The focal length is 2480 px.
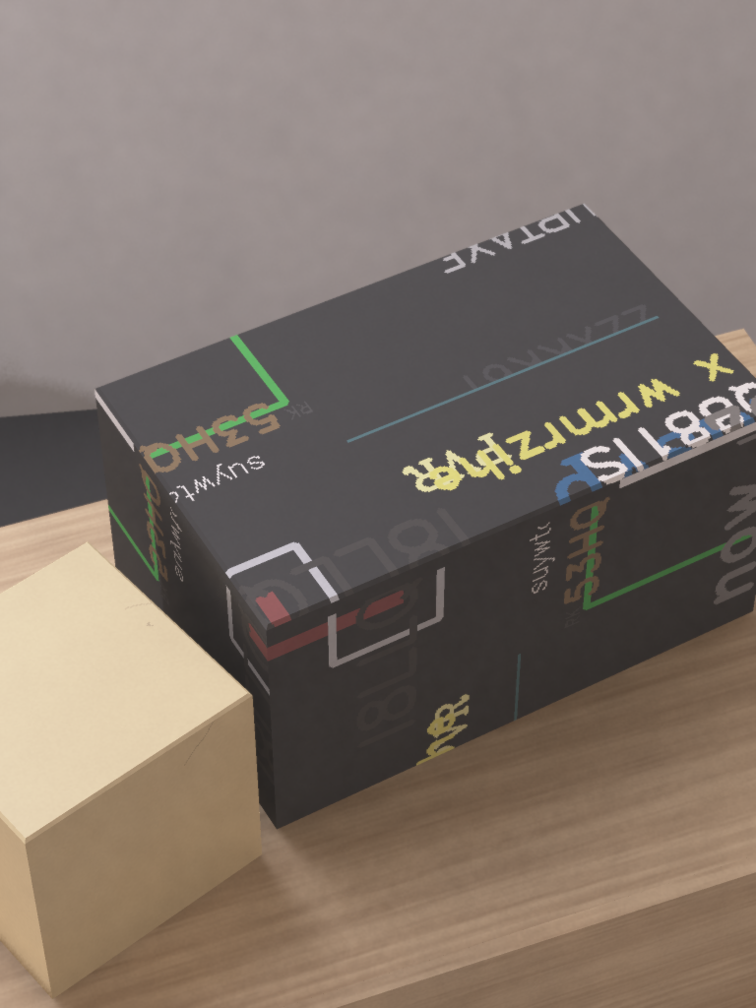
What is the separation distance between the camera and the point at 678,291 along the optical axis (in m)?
1.069

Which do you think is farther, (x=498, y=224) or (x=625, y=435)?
(x=498, y=224)

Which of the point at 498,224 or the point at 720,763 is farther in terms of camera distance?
the point at 498,224

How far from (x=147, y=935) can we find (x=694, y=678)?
140 millimetres

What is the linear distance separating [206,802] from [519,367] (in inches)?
4.63

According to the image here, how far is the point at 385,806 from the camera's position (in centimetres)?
54.3

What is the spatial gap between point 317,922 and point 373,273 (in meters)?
0.550

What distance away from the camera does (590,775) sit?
0.549m

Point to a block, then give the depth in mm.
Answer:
(111, 769), 481 mm

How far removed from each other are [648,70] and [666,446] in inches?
19.14

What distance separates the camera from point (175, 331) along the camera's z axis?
105.0 centimetres

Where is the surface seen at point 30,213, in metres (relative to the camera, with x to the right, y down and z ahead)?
(-0.140, -0.117, 0.995)

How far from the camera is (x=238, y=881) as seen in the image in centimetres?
53.0

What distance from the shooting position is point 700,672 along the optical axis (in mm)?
569

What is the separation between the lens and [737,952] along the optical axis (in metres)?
0.553

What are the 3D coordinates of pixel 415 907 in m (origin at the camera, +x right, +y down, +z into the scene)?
(0.008, 0.086, 0.525)

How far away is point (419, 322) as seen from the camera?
1.809 ft

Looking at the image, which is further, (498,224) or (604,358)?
(498,224)
